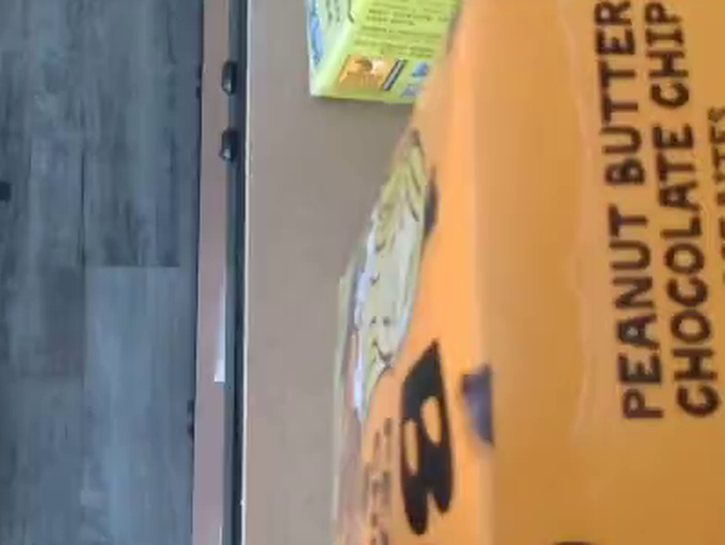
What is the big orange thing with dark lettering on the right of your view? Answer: It is a package of a peanut butter chocolate chip food product.
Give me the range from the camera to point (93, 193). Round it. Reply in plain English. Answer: Point (93, 193) sits about 100 centimeters away.
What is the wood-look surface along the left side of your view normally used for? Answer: Walking on, as a floor
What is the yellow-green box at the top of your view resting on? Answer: The yellow-green box is resting on a flat brown surface.
